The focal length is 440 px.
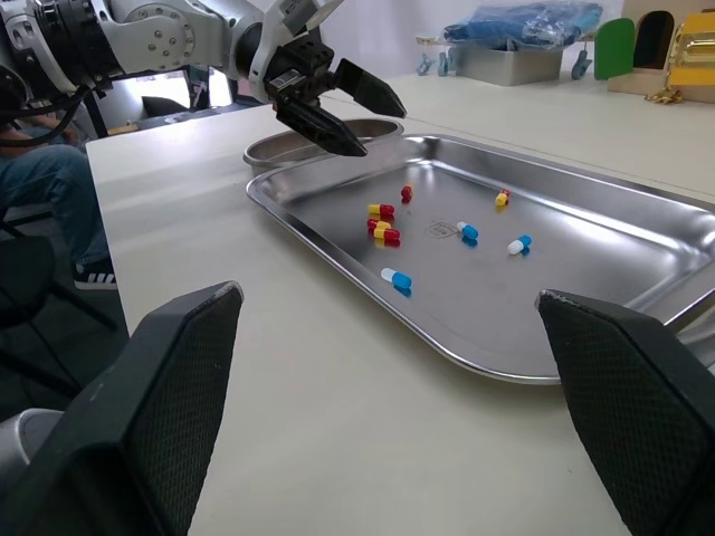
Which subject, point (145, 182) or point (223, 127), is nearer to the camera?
point (145, 182)

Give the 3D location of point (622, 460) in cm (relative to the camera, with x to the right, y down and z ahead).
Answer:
(4.5, 3.2, 7.2)

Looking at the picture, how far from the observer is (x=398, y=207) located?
1.153 ft

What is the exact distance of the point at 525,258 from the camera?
27.0 cm

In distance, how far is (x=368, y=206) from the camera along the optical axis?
0.359 meters

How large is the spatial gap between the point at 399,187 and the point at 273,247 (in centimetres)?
13.4

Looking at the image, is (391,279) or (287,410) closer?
(287,410)

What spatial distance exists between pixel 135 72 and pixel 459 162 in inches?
11.08

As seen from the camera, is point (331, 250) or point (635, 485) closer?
point (635, 485)

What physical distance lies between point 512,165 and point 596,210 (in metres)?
0.080

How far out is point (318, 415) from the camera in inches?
7.26

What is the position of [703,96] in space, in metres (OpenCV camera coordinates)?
(0.409, -0.209, 0.503)

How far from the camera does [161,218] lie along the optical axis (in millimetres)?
384

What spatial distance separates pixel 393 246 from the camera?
301 mm

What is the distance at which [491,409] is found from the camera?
0.580 ft

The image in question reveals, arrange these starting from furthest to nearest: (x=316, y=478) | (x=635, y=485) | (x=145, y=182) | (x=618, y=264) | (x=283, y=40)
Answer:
(x=145, y=182) → (x=283, y=40) → (x=618, y=264) → (x=316, y=478) → (x=635, y=485)

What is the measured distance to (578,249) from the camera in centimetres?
27.1

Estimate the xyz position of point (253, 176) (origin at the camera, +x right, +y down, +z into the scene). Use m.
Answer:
(-0.109, -0.099, 0.450)

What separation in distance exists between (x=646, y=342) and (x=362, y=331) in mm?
165

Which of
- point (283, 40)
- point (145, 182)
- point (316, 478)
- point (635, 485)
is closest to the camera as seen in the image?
point (635, 485)

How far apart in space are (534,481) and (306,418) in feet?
0.298

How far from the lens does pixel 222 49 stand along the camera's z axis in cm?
35.6

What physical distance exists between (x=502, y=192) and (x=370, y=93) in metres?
0.148
